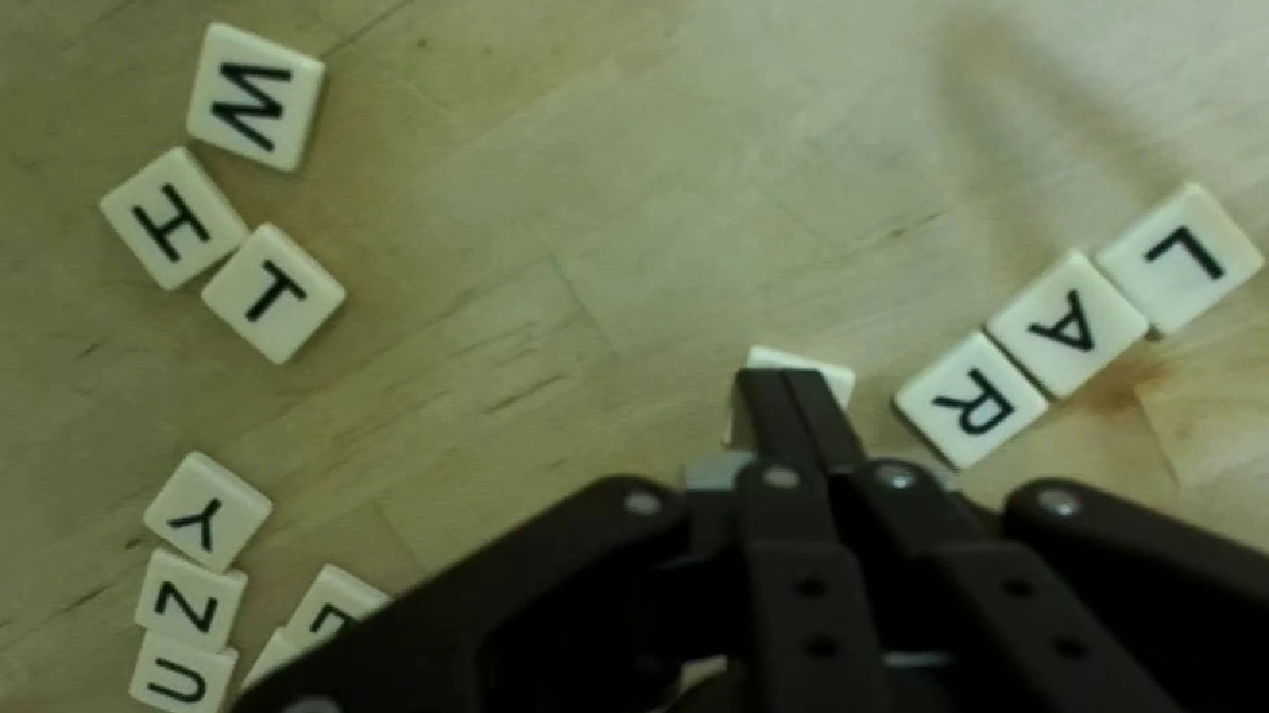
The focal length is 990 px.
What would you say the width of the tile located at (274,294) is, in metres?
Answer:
Approximately 0.02 metres
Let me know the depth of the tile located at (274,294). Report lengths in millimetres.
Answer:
Approximately 171 millimetres
